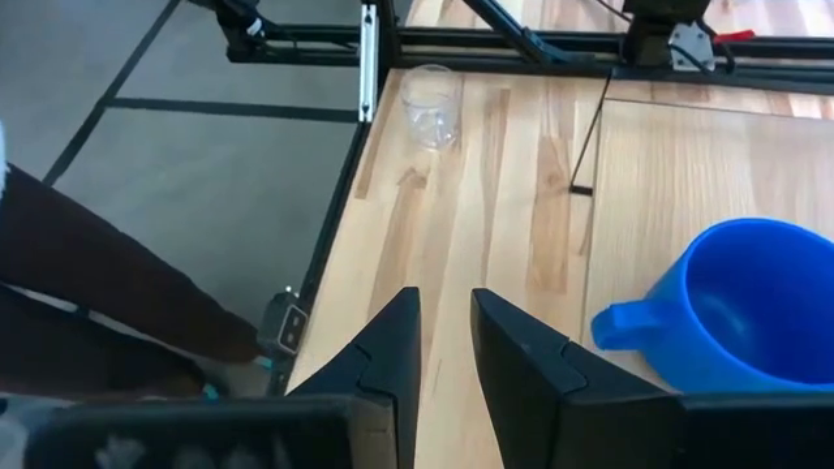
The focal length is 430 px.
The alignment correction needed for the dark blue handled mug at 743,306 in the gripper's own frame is 19.9 centimeters to the right and 8.1 centimeters down.
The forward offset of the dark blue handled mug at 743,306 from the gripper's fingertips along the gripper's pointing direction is 13.9 centimeters.
